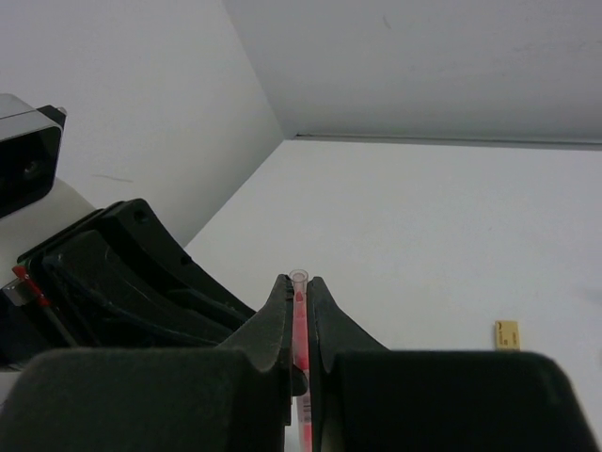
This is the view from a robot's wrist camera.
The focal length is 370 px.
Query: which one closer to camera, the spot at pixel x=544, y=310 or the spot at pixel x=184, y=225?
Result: the spot at pixel x=544, y=310
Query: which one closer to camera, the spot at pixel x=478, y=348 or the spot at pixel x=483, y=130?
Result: the spot at pixel x=478, y=348
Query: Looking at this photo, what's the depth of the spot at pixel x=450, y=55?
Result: 629 mm
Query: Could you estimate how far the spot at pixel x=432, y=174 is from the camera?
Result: 621 mm
